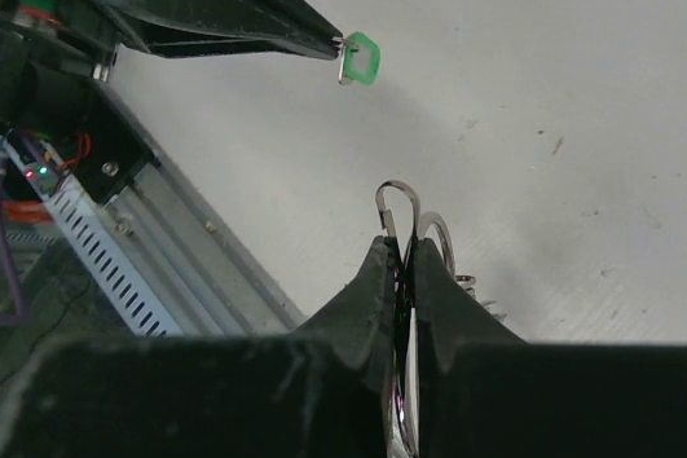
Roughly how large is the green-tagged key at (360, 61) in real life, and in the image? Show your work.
Actual span ≈ 2.3 cm
Edges: (358, 81), (364, 34)
Apparent span = √((364 - 358)² + (81 - 34)²) = 47 px
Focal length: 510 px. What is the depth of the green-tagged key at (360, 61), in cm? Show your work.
Depth = focal length × actual span / apparent span = 510 × 2.3 / 47 = 25.0 cm
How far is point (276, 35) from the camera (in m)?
0.193
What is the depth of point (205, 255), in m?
0.432
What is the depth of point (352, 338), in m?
0.076
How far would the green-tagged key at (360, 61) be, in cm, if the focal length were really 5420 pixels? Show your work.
Depth = focal length × actual span / apparent span = 5420 × 2.3 / 47 = 265.2 cm
